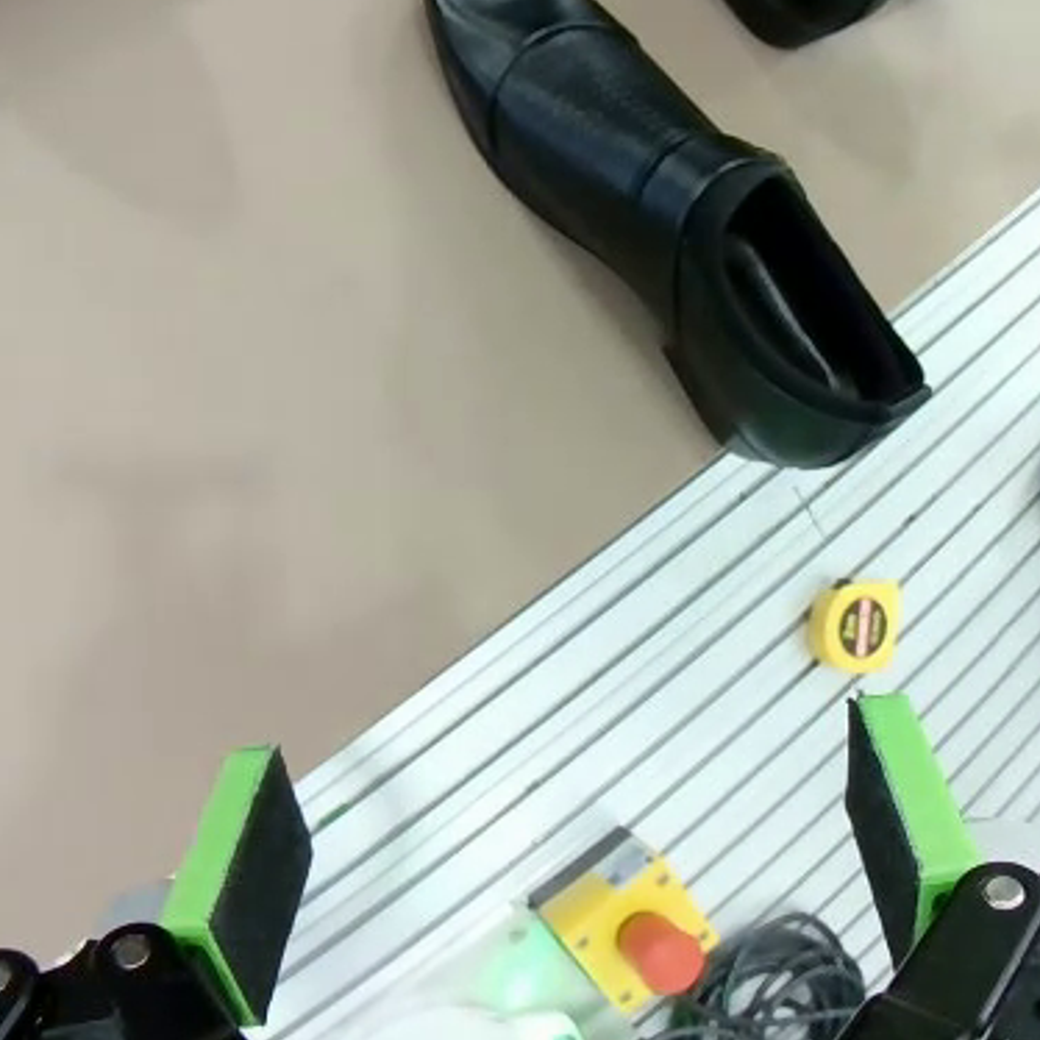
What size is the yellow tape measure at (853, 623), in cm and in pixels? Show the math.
Actual size ~ 5.7 cm
Edge pixels: (853, 582), (853, 671)
Size in the image = 671 - 582 = 89 px
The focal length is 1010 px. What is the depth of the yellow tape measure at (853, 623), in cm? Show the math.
Distance from the camera = focal length * actual size / size in the image = 1010 * 5.7 / 89 = 64.7 cm
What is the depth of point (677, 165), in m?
0.359
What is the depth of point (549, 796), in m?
0.573
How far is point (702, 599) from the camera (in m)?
0.609
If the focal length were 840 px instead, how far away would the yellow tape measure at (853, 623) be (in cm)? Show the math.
Distance from the camera = focal length * actual size / size in the image = 840 * 5.7 / 89 = 53.8 cm
